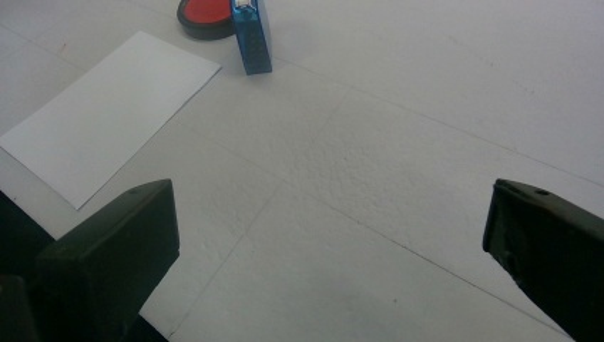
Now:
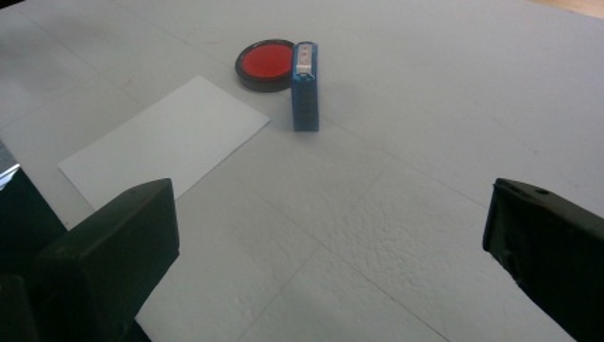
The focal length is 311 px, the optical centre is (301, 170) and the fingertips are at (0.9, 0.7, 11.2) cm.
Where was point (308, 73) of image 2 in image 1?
[248, 4]
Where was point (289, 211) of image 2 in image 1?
[249, 154]
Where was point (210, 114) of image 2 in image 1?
[156, 69]
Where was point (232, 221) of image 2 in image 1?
[191, 171]
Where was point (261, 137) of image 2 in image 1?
[213, 85]
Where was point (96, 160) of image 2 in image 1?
[38, 132]
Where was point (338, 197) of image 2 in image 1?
[297, 133]
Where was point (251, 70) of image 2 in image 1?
[194, 17]
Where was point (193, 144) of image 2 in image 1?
[141, 102]
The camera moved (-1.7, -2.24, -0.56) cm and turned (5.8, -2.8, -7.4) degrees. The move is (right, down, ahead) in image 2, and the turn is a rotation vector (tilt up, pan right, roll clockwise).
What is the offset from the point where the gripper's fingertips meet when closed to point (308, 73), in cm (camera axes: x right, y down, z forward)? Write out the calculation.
In image 1: (248, 4)
Lens distortion: small
Without the rotation = (248, 4) rotated by (-5.8, 2.8, 7.4) degrees = (284, 39)
Parallax in y = 39 - 73 = -34 px
Pixels from centre = 39 - 170 = -131 px
Depth = (focal length × move down - pixels from centre × move ahead) / parallax = (311 × (-2.24) - (-131) × (-0.56)) / (-34) = (-696.64 - 73.36) / (-34) = -770 / (-34) = 22.6 cm
Right of the camera = (x - centre x) × depth / focal length = (308 - 301) × 22.6 / 311 = 0.5 cm
Down from the camera = (y - centre y) × depth / focal length = (73 - 170) × 22.6 / 311 = -7.0 cm
From the fingertips = (right, down, depth) - fingertips = (0.5, -7.0, 22.6) - (0.9, 0.7, 11.2) = (-0.4, -7.7, 11.4) cm
Between the fingers? no
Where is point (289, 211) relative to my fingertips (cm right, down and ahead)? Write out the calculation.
In image 1: (249, 154)
Lens distortion: small
Without the rotation = (249, 154) rotated by (-5.8, 2.8, 7.4) degrees = (265, 180)
Parallax in y = 180 - 211 = -31 px
Pixels from centre = 180 - 170 = 10 px
Depth = (focal length × move down - pixels from centre × move ahead) / parallax = (311 × (-2.24) - 10 × (-0.56)) / (-31) = (-696.64 - (-5.6)) / (-31) = -691.04 / (-31) = 22.3 cm
Right of the camera = (x - centre x) × depth / focal length = (289 - 301) × 22.3 / 311 = -0.9 cm
Down from the camera = (y - centre y) × depth / focal length = (211 - 170) × 22.3 / 311 = 2.9 cm
From the fingertips = (right, down, depth) - fingertips = (-0.9, 2.9, 22.3) - (0.9, 0.7, 11.2) = (-1.8, 2.2, 11.1) cm
Between the fingers? no
